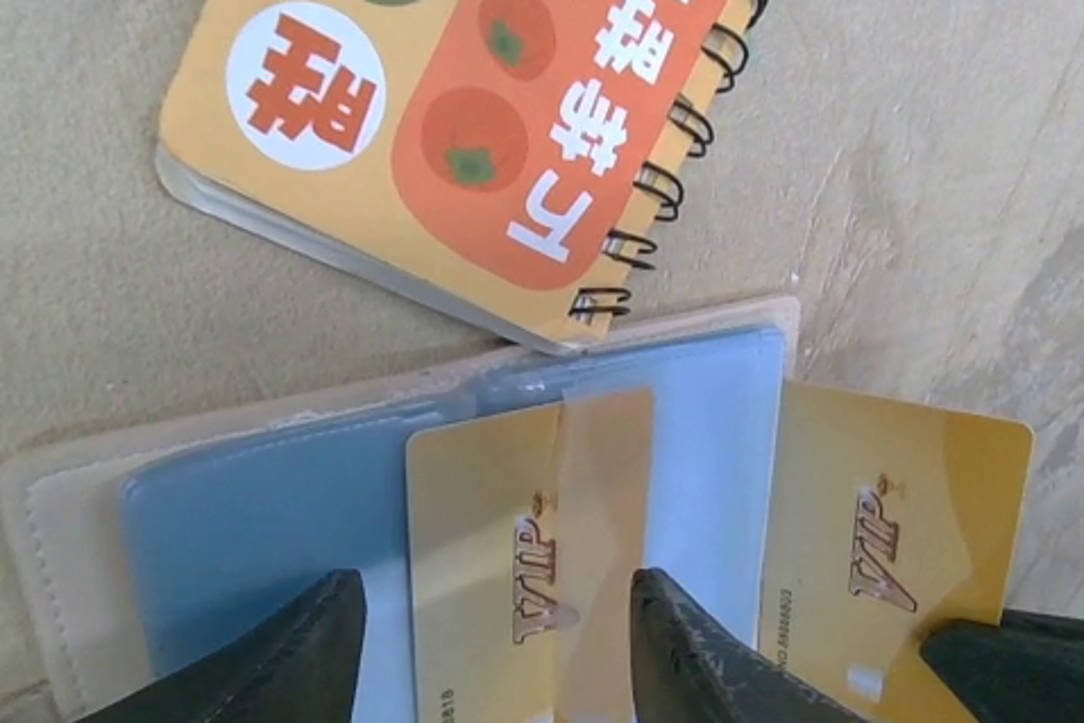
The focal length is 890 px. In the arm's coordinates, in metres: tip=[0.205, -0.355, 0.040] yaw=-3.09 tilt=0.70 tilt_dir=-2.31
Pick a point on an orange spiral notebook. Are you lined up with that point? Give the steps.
Orange spiral notebook: pixel (445, 91)
Spot straight below the gripper: (449, 547)
Error right in the image ~ 0.000 m
Error up in the image ~ 0.078 m
Image right, in the arm's axes = (cos(yaw), sin(yaw)) = (cos(-3.09), sin(-3.09)) = (-0.999, -0.052)
Image up, in the arm's axes = (-sin(yaw), cos(yaw)) = (0.052, -0.999)
Move = error right * image right + error up * image up = 0.000 * (-0.999, -0.052) + 0.078 * (0.052, -0.999) = (0.004, -0.078) m
Target = tip + move = (0.205, -0.355) + (0.004, -0.078) = (0.209, -0.433) m
Distance to move = sqrt(0.004**2 + (-0.078)**2) = 0.078 m
Lined up (within 0.02 m)? 0.078 >= 0.02, so no
